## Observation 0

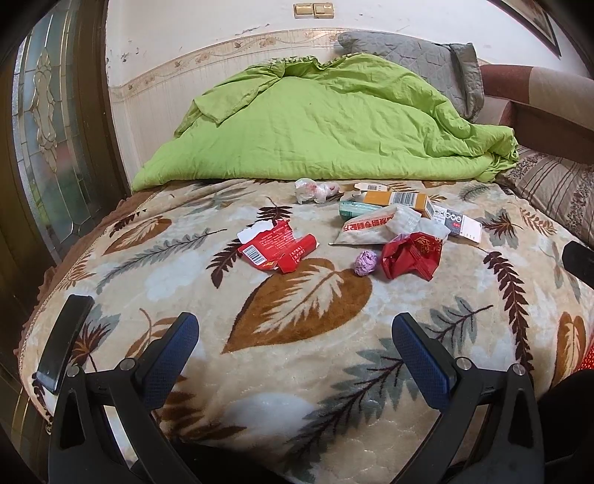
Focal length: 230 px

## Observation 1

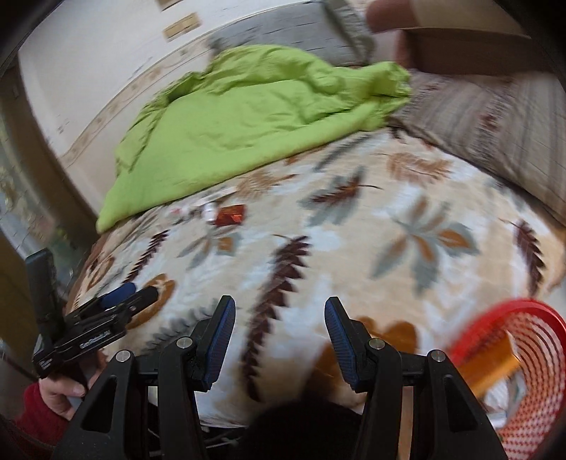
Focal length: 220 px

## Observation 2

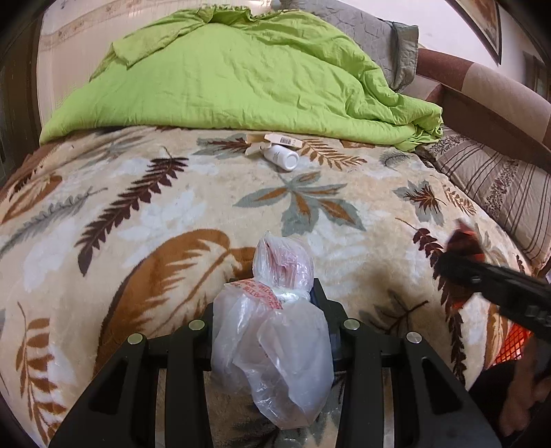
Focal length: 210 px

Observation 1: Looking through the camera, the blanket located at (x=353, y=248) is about 27.7 cm away.
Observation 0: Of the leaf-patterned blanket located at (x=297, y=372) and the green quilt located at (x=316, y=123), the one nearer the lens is the leaf-patterned blanket.
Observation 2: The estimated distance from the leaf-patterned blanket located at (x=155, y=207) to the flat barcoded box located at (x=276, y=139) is 20.3 cm.
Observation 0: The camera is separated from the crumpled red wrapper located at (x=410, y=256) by 23.8 cm.
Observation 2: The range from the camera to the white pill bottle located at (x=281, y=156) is 29.4 cm.
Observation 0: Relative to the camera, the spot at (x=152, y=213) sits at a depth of 47.3 cm.
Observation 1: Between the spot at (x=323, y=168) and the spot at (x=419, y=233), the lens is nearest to the spot at (x=419, y=233).
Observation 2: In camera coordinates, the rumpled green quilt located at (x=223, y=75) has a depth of 41.6 cm.
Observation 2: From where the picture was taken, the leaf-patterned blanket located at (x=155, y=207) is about 20.8 cm away.
